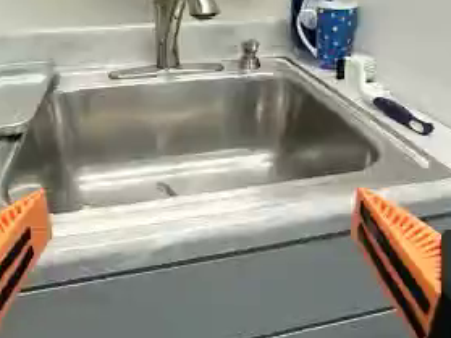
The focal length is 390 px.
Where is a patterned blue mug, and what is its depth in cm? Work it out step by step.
Location: (335, 16)
Edges: (317, 14), (351, 48)
Apparent size = √((351 - 317)² + (48 - 14)²) = 48 px
Actual size ≈ 10.7 cm
Distance from the camera = focal length · actual size / apparent size = 390 · 10.7 / 48 = 86.9 cm
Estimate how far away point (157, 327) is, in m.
0.442
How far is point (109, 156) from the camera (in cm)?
84.9
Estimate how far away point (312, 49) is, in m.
0.905
